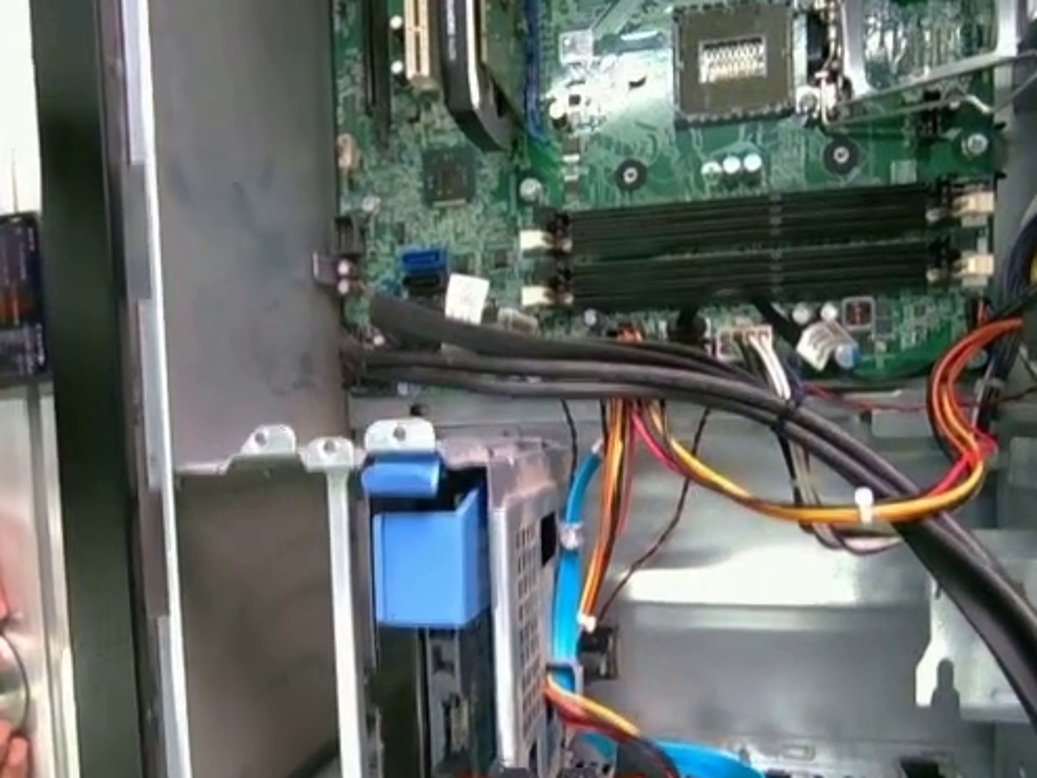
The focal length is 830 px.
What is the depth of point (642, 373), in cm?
25.4
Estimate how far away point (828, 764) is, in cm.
32.6
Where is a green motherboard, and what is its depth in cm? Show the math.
Position in the image: (657, 90)
Endpoints: (339, 171), (994, 171)
Span in the image = 994 − 339 = 655 px
Actual span ≈ 24.6 cm
Distance = focal length × actual span ÷ span in the image = 830 × 24.6 ÷ 655 = 31.2 cm
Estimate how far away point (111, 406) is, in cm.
19.5
